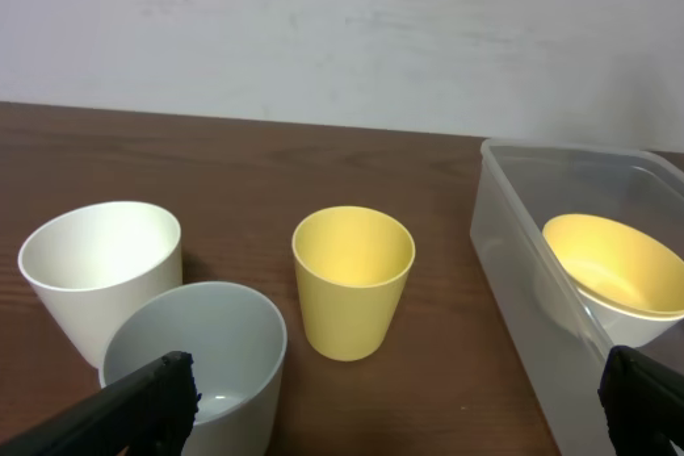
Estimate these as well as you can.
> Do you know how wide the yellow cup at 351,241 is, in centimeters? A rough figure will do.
6 centimeters
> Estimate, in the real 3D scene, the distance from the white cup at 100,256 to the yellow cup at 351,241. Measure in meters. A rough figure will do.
0.16 meters
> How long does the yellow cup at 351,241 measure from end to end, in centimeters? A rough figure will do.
10 centimeters
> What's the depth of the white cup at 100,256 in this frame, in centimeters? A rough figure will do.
27 centimeters
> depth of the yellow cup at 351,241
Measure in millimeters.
300 millimeters
